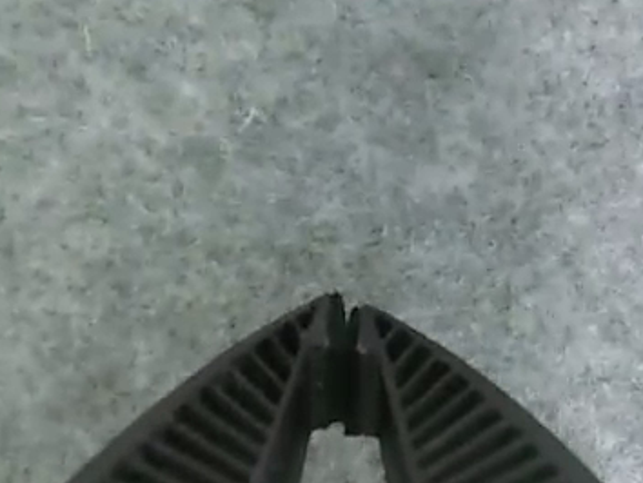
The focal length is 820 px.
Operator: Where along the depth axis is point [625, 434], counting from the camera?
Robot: 155 millimetres.
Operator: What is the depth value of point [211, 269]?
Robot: 140 millimetres.
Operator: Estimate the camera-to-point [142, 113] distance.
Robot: 140 millimetres.
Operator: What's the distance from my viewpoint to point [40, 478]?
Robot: 131 millimetres.
